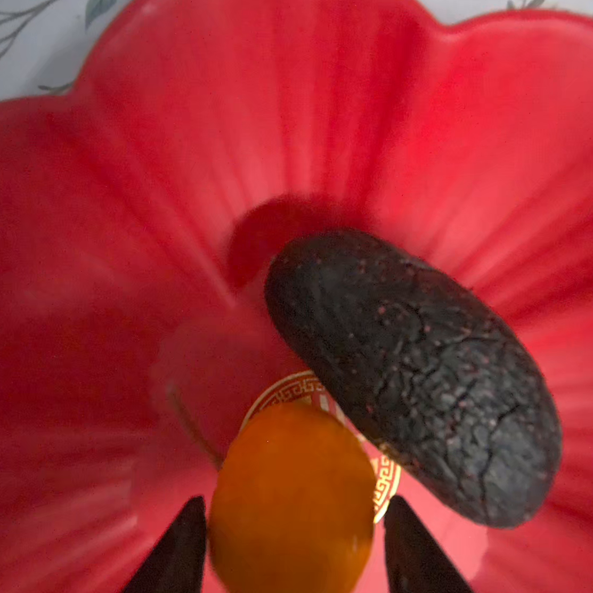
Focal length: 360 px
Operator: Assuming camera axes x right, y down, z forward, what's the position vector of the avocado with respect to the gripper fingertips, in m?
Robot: [0.032, -0.038, -0.009]
